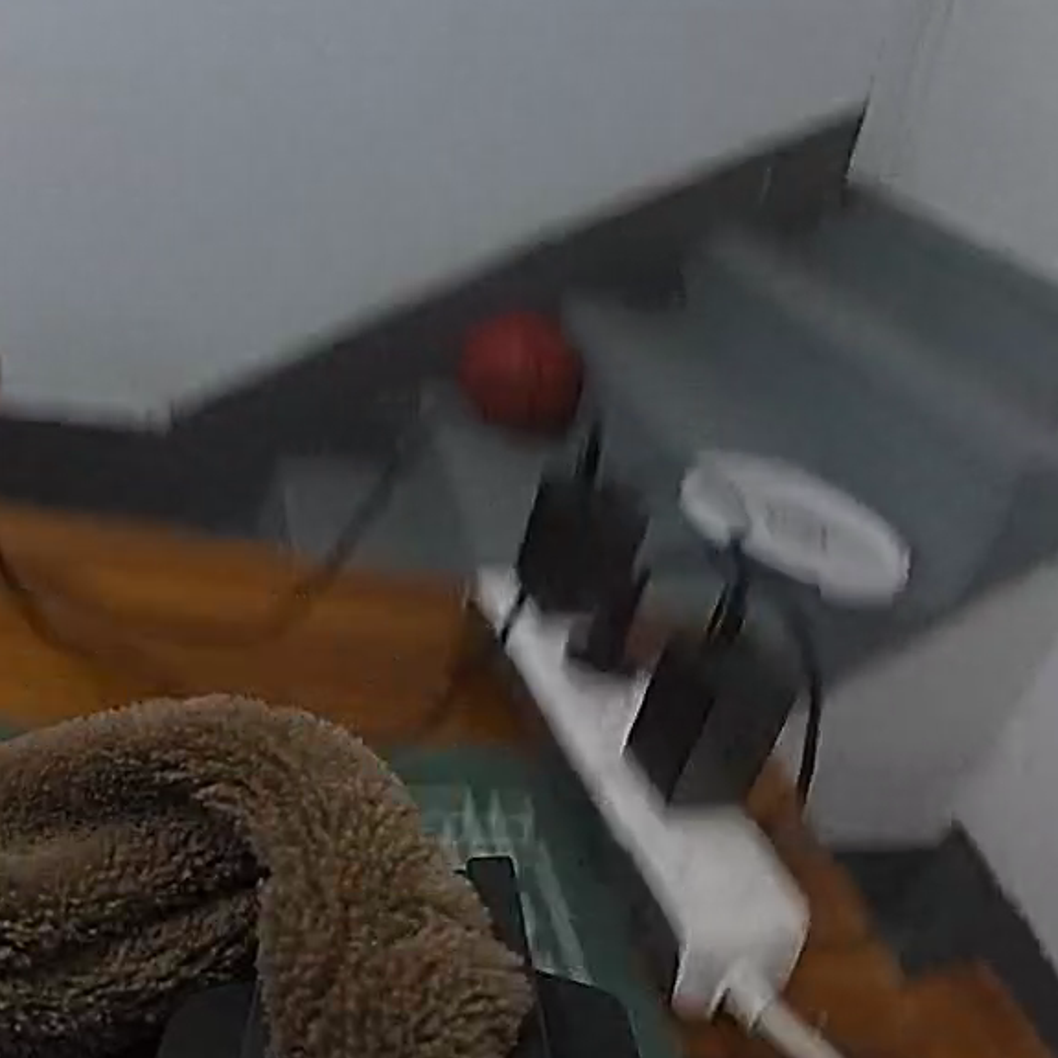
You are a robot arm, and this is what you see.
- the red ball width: 0.20 m
